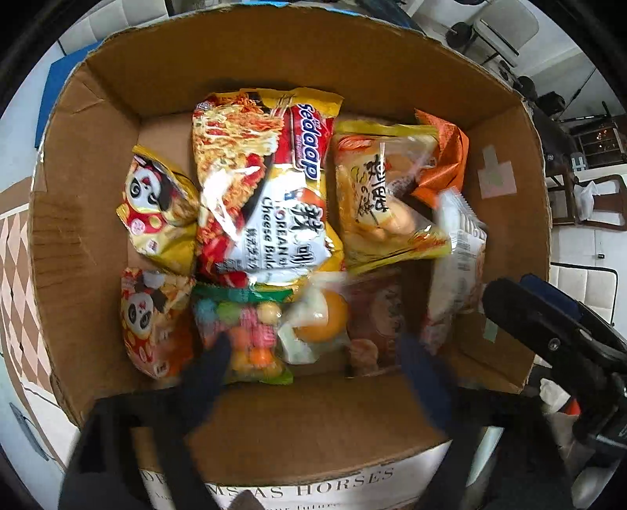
| point (243, 137) camera range (cm) | 13.6 |
| 3D distance between point (256, 153) and point (320, 131) (cm) | 4.7 |
| 3D dist point (381, 168) to point (243, 137) (cm) | 9.0 |
| point (129, 259)/point (179, 346) farther from lens | point (129, 259) |
| Euclidean distance point (129, 259) to point (140, 368) (cm) | 8.7 |
| point (140, 368) camera distance (cm) | 12.7 |
| point (320, 131) range from camera (cm) | 14.8 |
